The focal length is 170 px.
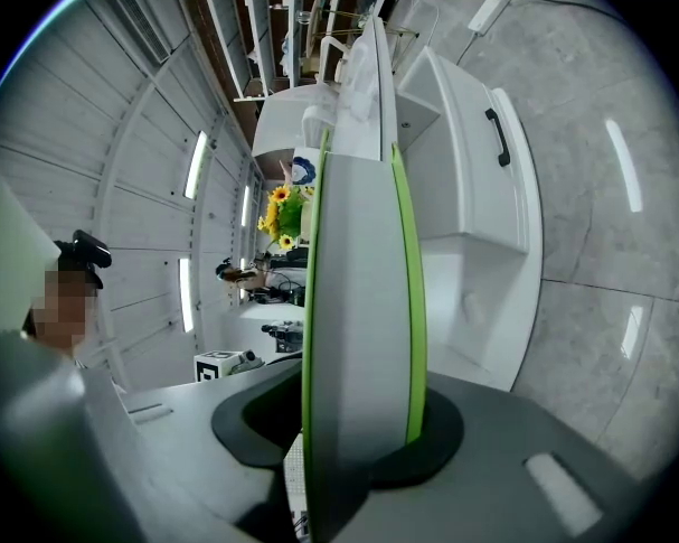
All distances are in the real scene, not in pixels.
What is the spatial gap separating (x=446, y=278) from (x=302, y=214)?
449 millimetres

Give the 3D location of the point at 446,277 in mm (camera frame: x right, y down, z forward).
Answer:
(325, 15, 463)

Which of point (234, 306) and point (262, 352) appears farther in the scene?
point (234, 306)

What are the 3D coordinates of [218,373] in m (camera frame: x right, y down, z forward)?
(-0.163, 0.136, 0.177)

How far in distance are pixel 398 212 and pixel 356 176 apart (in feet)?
0.107

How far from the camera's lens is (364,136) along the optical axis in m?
0.192

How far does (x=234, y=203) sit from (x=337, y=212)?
18.960 ft

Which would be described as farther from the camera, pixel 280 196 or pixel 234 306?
pixel 234 306

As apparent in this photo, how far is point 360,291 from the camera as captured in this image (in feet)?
0.240

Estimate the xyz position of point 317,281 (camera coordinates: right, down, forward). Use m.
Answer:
(-0.010, 0.004, 0.072)

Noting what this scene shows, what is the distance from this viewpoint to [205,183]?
264.5 cm

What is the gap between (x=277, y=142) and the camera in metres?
0.701

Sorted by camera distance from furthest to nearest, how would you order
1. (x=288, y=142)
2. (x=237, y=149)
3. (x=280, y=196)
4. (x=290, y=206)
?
(x=237, y=149)
(x=288, y=142)
(x=290, y=206)
(x=280, y=196)

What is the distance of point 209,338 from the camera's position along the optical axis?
3323mm

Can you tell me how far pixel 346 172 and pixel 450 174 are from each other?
0.193 m

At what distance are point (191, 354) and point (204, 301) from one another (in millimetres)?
1195

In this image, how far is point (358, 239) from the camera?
0.080 meters

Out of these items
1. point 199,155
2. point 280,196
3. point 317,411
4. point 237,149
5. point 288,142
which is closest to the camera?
point 317,411

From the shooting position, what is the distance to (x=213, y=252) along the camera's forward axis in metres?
3.592

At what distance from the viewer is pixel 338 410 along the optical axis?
6.0 centimetres

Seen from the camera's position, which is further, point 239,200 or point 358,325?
point 239,200

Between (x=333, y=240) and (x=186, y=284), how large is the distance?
316.9 centimetres

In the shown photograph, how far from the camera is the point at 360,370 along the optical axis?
0.064 metres
